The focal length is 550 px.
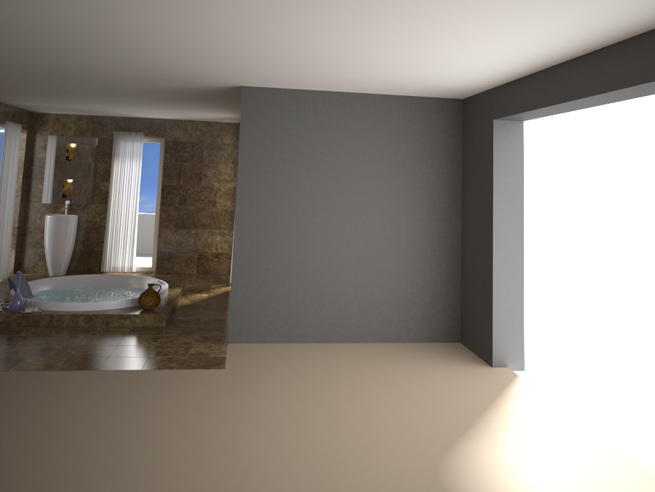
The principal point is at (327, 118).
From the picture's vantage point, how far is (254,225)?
5.45 metres

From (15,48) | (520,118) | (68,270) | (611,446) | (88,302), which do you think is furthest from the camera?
(68,270)

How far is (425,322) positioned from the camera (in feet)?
18.3

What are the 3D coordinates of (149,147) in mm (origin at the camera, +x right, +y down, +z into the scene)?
(-7762, 1266, 24175)

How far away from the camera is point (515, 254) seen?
5023 mm

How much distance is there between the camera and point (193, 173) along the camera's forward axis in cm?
913

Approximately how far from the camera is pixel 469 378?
457 cm

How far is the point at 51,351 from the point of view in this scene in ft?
16.0

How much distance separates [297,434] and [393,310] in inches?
88.8

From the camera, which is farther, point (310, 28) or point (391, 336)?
point (391, 336)

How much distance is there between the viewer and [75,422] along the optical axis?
11.5ft

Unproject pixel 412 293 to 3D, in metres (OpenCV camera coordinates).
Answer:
(0.86, 1.77, 5.60)

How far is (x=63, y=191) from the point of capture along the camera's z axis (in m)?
8.80

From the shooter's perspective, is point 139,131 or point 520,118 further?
point 139,131

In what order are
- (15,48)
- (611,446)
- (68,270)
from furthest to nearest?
(68,270), (15,48), (611,446)

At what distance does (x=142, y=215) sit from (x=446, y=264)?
7642 mm

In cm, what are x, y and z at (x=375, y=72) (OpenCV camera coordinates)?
(41, -39, 466)

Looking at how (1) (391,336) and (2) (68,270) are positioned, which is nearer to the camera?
(1) (391,336)

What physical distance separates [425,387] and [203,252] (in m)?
5.46

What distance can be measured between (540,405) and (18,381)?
153 inches

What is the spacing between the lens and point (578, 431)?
3653mm

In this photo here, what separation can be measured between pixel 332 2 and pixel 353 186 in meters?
3.05

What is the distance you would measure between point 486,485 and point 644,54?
2536 mm
